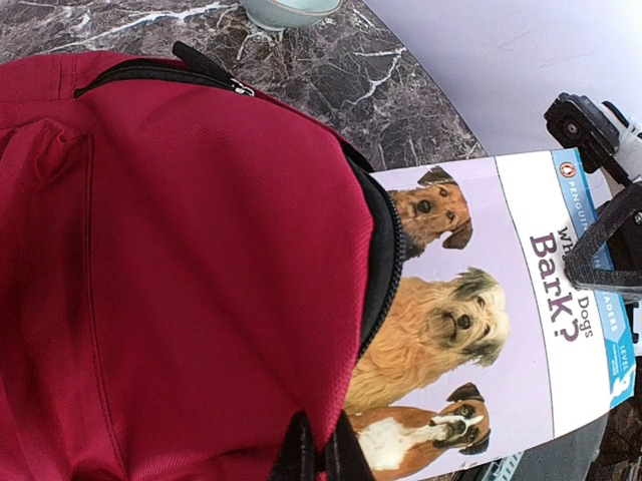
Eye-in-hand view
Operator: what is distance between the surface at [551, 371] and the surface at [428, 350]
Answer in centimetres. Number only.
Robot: 6.6
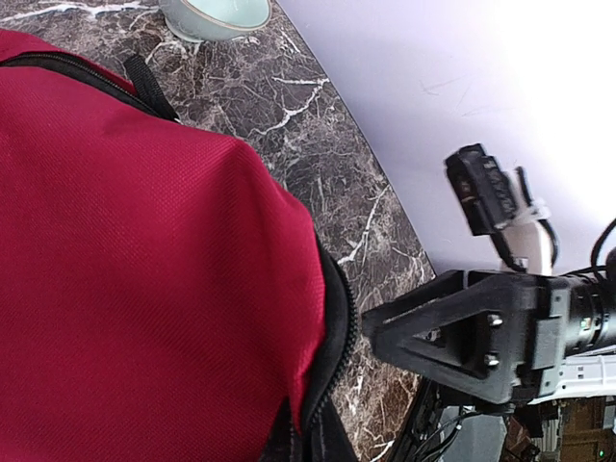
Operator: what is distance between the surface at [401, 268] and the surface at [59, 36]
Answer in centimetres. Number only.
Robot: 46.3
